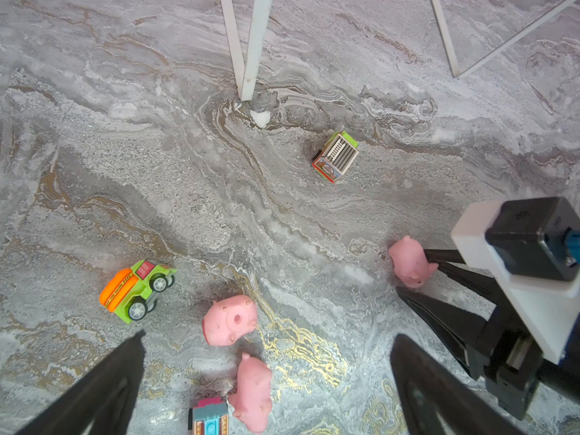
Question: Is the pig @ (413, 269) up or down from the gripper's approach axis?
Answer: Down.

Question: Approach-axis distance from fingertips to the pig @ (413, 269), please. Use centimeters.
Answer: 13.2 centimetres.

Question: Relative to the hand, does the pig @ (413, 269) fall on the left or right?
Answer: Right.

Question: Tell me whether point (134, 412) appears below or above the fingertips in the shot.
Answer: Below.

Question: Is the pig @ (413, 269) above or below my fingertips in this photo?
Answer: Above.

